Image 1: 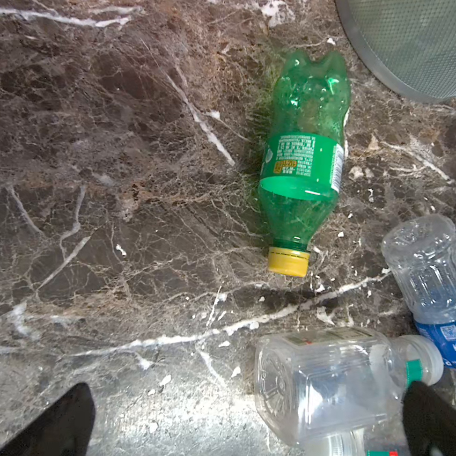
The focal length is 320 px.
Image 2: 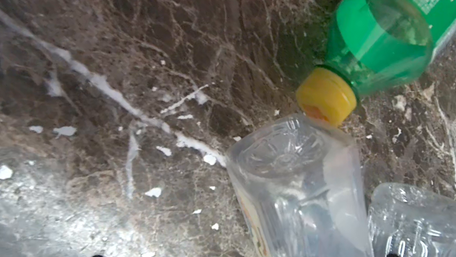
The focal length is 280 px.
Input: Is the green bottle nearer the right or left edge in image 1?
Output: right
